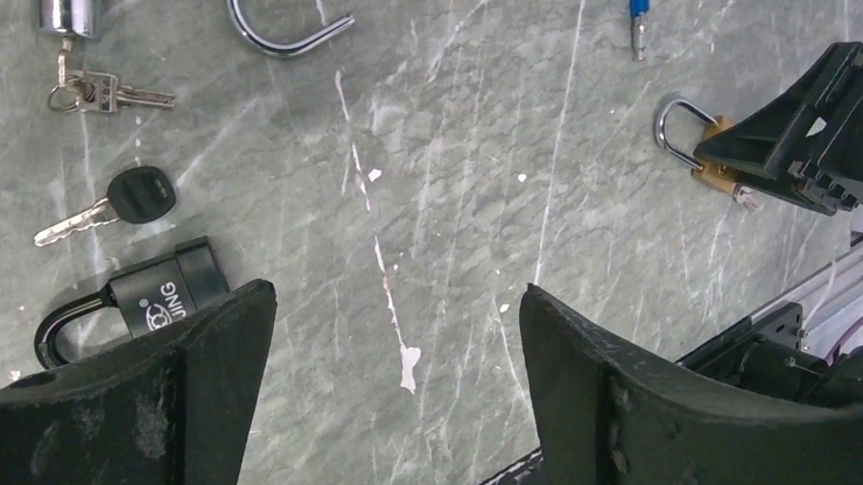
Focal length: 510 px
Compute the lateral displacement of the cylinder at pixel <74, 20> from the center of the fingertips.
It comes to 0.138 m left.
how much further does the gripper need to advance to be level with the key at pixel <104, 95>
0.114 m along the approach axis.
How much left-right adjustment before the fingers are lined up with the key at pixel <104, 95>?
Roughly 0.141 m left for the key at pixel <104, 95>.
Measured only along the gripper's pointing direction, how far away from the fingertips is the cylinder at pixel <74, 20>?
Looks like 0.117 m.
